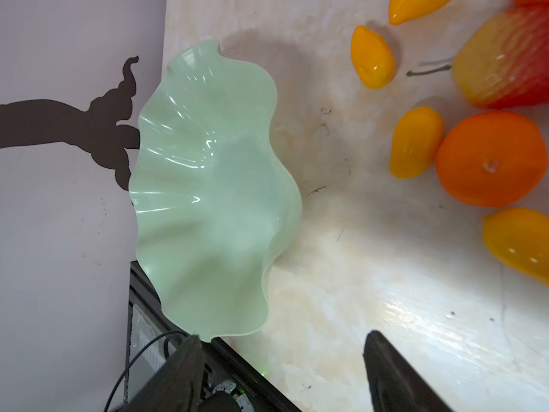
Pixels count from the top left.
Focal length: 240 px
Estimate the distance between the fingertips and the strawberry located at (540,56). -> 15.2 cm
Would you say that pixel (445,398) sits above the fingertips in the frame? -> no
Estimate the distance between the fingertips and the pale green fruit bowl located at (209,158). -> 23.5 cm
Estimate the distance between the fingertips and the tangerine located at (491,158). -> 11.9 cm
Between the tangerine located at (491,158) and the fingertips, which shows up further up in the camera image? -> the tangerine located at (491,158)
